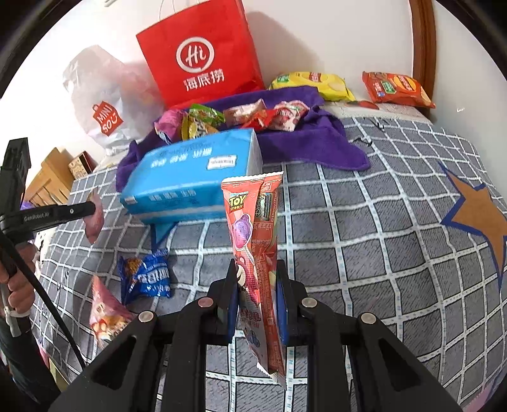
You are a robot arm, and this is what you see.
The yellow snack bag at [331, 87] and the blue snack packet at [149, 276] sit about forty-five centimetres from each other.
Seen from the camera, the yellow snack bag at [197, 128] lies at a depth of twenty-four centimetres.
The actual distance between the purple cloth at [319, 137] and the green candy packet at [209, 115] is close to eighteen centimetres.
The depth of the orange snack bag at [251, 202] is ten centimetres.
